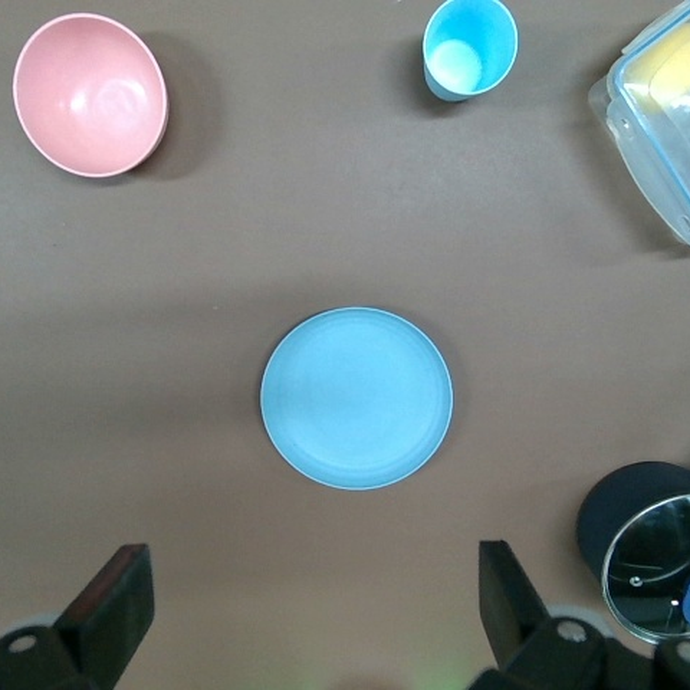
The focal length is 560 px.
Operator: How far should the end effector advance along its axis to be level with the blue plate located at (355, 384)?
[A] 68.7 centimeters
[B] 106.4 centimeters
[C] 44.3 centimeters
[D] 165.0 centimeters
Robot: C
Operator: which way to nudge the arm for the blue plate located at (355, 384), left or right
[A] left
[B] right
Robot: B
